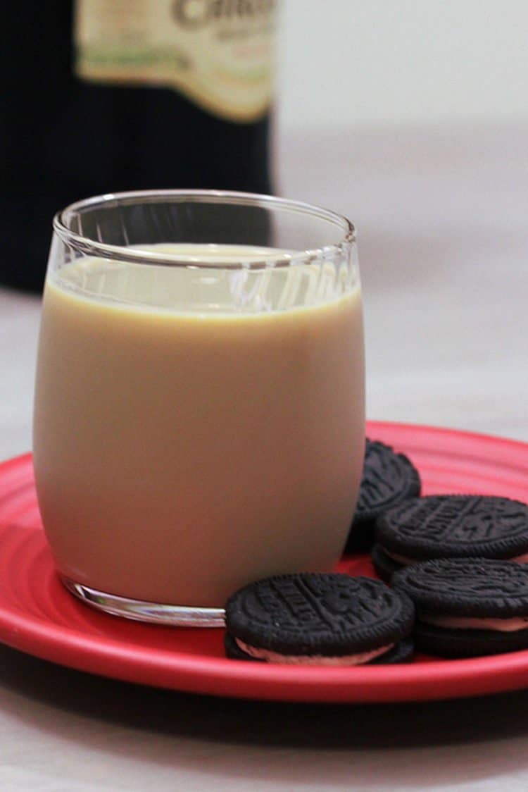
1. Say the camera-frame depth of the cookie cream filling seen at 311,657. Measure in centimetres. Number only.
46.9
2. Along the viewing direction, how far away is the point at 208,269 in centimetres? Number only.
50.6
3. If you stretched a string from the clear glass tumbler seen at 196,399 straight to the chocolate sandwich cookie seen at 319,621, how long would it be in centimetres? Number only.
6.6
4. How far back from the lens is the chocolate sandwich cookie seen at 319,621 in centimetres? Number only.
47.7
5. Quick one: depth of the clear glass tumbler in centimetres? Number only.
50.7
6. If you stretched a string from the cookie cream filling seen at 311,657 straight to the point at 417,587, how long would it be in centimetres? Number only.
4.1
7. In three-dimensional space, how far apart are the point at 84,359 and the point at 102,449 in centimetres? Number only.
2.3
